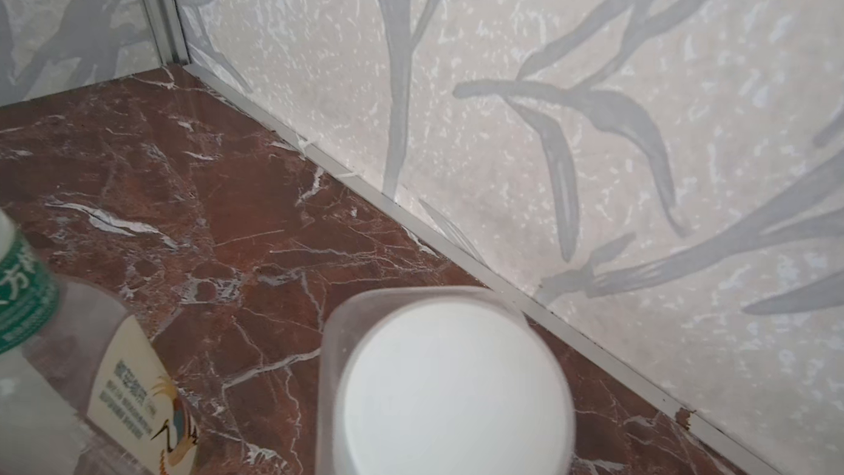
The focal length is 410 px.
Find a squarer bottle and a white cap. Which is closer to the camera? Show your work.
Squarer bottle: at (35, 389), depth ≈ 14.2 cm
White cap: at (452, 432), depth ≈ 6.5 cm
Compare the depths: 6.5 < 14.2
Answer: white cap
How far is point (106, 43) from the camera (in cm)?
52.3
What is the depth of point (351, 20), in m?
0.39
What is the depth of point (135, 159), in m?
0.41
